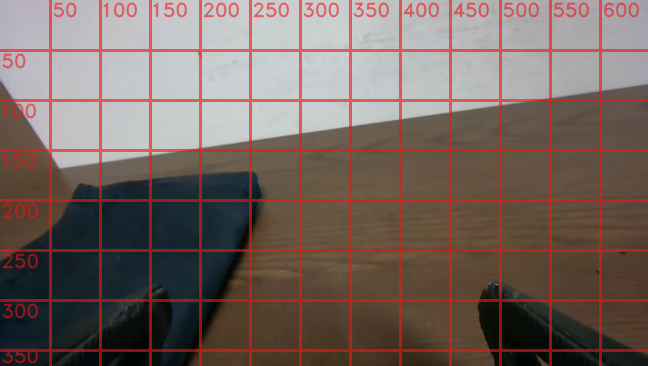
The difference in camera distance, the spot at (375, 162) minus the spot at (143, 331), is 40.2 cm.
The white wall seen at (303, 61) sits 54.1 cm from the camera.
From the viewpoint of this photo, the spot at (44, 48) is 53.2 cm away.
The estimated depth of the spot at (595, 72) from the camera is 56.0 cm.
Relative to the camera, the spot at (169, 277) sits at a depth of 31.4 cm.
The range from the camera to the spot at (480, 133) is 51.2 cm.
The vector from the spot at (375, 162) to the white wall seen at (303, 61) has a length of 21.0 cm.
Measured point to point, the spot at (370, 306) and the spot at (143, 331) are 22.8 cm apart.
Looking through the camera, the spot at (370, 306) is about 28.3 cm away.
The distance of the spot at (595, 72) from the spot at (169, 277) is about 71.8 cm.
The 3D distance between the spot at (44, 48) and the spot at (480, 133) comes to 71.5 cm.
